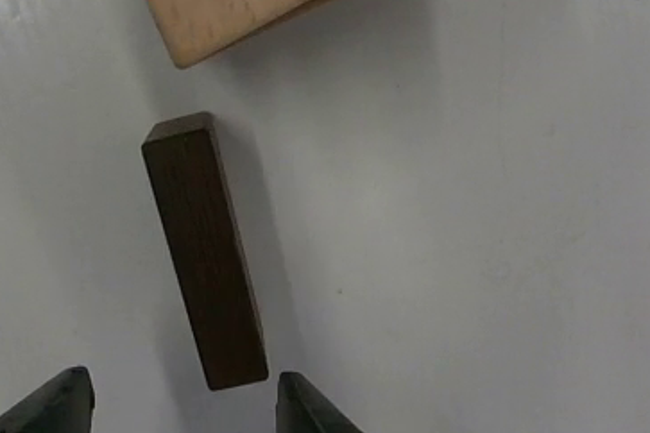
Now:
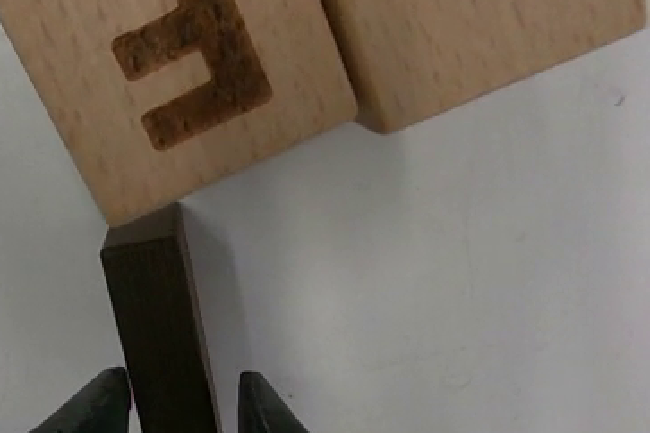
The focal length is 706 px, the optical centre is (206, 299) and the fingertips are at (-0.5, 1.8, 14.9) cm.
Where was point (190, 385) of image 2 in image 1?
[228, 266]
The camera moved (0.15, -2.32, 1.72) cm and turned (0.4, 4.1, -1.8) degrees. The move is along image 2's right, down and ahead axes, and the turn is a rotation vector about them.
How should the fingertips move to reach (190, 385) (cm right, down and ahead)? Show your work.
In image 1: (228, 266)
Lens distortion: small
With the camera's turn undone = (228, 266) rotated by (-0.4, -4.1, 1.8) degrees = (178, 271)
Disparity in y = 271 - 385 = -114 px
Pixels from centre = 271 - 299 = -28 px
Depth = (focal length × move down - pixels from centre × move ahead) / disparity = (706 × (-2.32) - (-28) × 1.72) / (-114) = (-1637.92 - (-48.16)) / (-114) = -1589.76 / (-114) = 13.9 cm
Right of the camera = (x - centre x) × depth / focal length = (190 - 206) × 13.9 / 706 = -0.3 cm
Down from the camera = (y - centre y) × depth / focal length = (385 - 299) × 13.9 / 706 = 1.7 cm
From the fingertips = (right, down, depth) - fingertips = (-0.3, 1.7, 13.9) - (-0.5, 1.8, 14.9) = (0.2, -0.1, -1.0) cm
Between the fingers? yes
